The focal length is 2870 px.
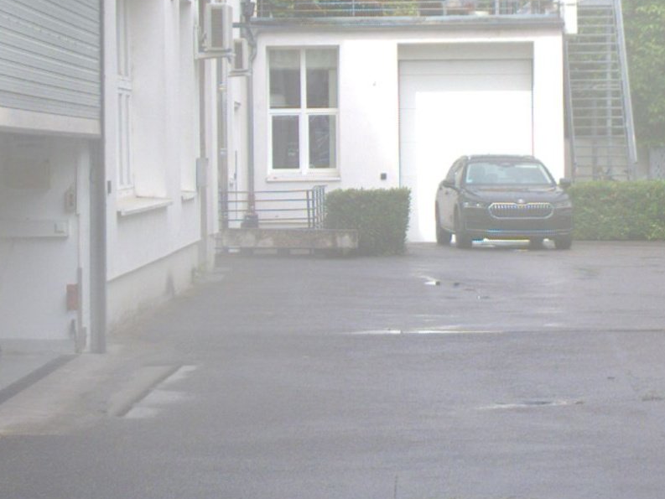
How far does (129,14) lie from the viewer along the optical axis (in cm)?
2272

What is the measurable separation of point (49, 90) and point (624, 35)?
4551 cm

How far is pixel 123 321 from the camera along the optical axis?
888 inches

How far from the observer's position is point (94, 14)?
20332 mm

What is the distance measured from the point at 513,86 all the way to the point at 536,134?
951mm

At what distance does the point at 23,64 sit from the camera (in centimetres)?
1667

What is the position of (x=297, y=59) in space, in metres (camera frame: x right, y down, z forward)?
(-0.64, -3.44, 52.26)

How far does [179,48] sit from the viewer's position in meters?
28.1

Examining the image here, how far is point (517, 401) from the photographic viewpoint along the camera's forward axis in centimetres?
1866

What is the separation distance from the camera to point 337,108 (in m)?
52.1

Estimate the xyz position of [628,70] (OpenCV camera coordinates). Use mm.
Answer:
(6417, -3839, 62291)

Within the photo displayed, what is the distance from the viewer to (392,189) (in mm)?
51740

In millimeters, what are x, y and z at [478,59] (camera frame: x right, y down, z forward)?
(2654, -3424, 52256)

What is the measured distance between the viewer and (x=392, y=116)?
51669 mm
